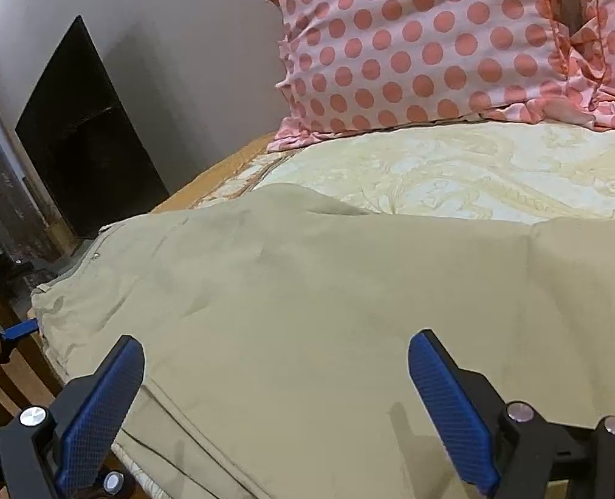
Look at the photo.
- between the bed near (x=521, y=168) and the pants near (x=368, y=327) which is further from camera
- My answer is the bed.
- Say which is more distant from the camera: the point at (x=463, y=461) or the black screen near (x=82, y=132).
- The black screen near (x=82, y=132) is deeper.
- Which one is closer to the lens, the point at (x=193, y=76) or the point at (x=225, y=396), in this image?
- The nearer one is the point at (x=225, y=396).
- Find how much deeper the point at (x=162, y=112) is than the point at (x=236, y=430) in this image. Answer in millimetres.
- 813 mm behind.
